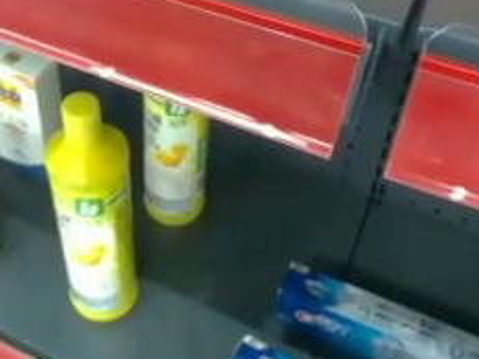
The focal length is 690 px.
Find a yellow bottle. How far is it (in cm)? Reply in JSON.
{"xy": [90, 146], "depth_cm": 45.9}
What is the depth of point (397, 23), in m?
0.216
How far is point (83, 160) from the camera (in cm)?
46.2
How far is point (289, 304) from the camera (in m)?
0.569
